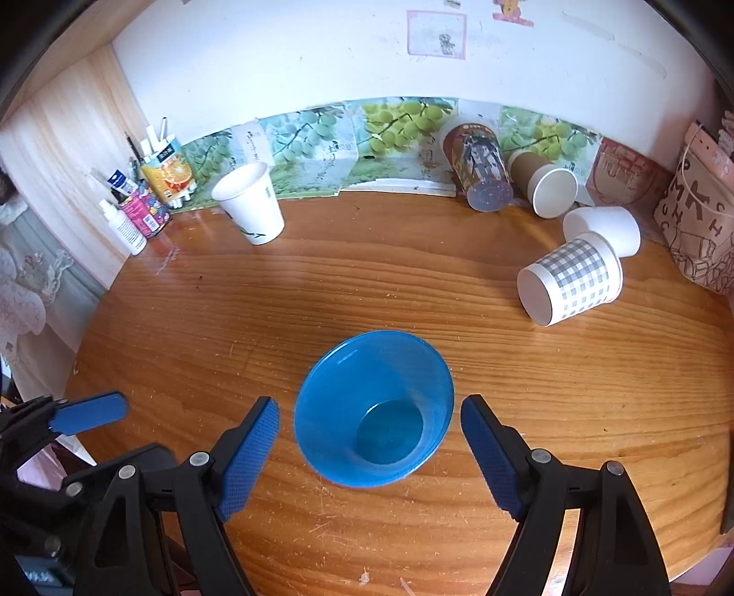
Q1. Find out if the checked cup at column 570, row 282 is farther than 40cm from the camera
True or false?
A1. false

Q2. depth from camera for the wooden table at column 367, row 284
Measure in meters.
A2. 0.270m

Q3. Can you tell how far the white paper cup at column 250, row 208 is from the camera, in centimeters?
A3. 27.1cm

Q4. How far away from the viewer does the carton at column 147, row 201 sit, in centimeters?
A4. 35.9cm

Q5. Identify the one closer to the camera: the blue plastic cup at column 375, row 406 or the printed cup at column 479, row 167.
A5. the blue plastic cup

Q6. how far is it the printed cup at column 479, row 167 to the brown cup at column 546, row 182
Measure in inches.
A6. 3.2in

